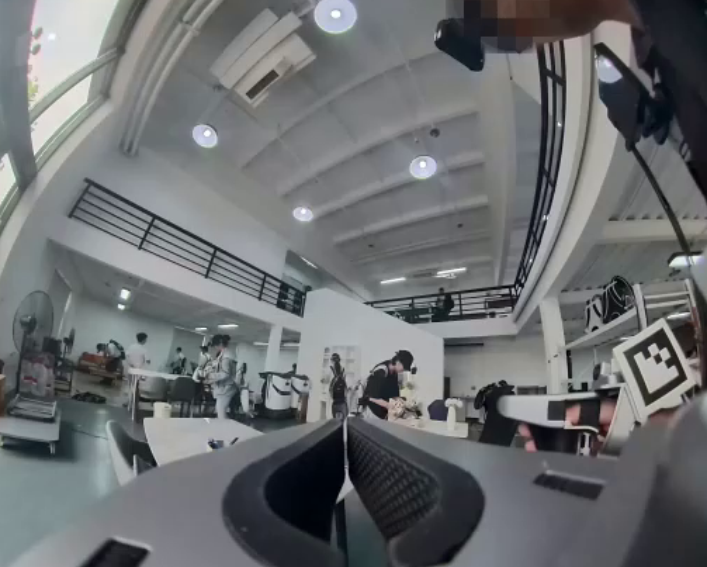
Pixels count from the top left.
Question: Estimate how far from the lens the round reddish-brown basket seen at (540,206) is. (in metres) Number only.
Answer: not visible

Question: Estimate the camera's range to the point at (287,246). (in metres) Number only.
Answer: 6.30

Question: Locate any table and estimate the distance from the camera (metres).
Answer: (189,436), 0.75 m

